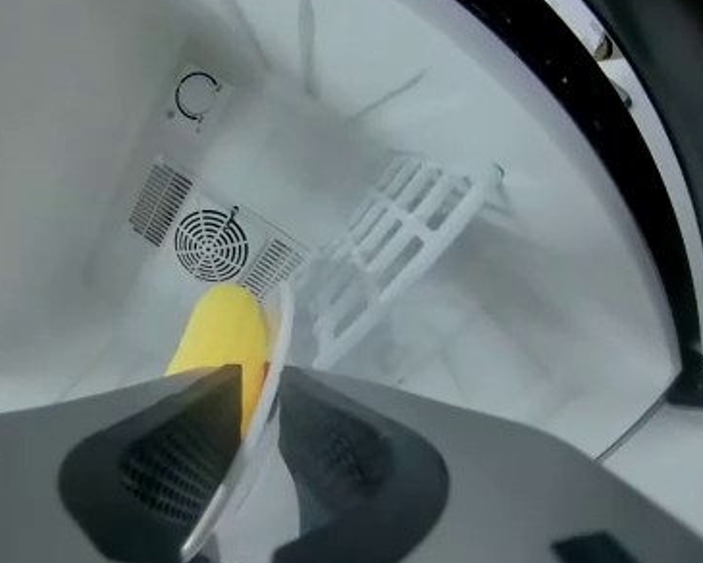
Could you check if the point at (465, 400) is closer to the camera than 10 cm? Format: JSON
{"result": false}
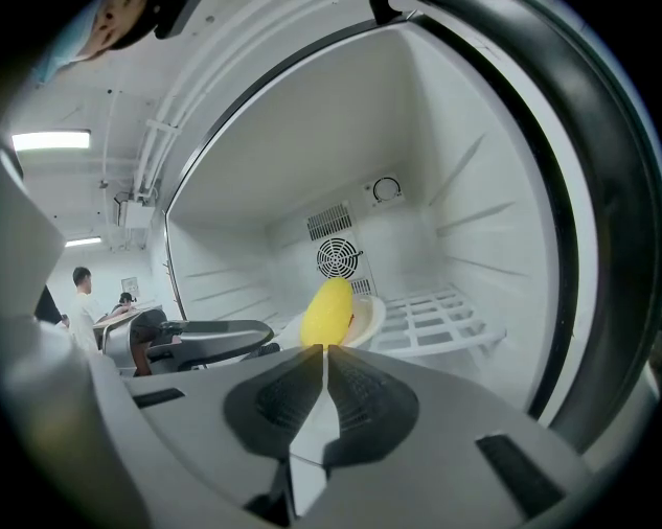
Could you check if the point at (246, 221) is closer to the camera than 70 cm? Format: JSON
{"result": true}
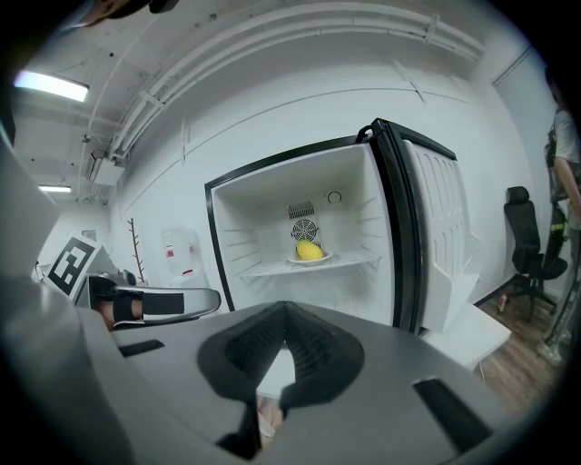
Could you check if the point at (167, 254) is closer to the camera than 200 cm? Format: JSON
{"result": true}
